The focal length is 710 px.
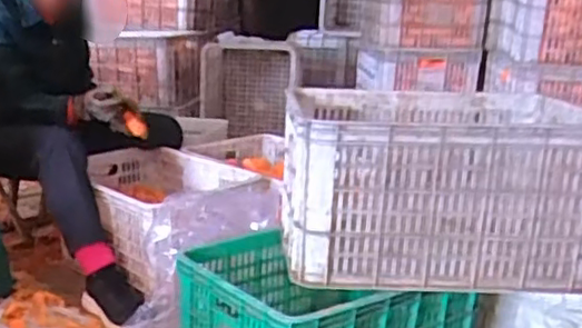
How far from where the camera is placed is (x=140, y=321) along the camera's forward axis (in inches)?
56.15

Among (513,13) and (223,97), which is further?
(223,97)

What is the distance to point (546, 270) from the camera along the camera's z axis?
1179 millimetres

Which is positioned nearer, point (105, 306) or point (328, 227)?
point (328, 227)

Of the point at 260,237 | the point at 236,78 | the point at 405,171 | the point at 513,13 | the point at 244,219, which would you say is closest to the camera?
the point at 405,171

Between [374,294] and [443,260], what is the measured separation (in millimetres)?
127

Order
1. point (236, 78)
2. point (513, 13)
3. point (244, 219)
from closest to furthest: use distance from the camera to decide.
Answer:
1. point (244, 219)
2. point (513, 13)
3. point (236, 78)

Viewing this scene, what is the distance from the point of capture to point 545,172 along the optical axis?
114.5 centimetres

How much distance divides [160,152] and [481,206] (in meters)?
1.052

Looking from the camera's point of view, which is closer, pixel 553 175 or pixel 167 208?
pixel 553 175

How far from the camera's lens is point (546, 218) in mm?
1169

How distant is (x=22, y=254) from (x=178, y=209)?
676mm

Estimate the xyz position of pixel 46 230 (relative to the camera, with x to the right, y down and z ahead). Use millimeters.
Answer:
(-716, 194, 2004)

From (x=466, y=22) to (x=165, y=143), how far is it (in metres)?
1.041

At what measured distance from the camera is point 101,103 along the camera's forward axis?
173.3cm

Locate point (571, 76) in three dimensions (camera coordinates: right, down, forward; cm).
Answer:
(71.5, -22.3, 194.1)

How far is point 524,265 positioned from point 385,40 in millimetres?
1344

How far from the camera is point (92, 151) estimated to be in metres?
1.885

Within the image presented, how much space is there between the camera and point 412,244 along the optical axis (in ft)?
3.815

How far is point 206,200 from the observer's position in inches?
59.22

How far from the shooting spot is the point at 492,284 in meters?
1.185

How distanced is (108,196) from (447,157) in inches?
31.62

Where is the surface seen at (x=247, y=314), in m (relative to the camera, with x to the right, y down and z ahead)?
(-0.070, 0.240, 1.121)
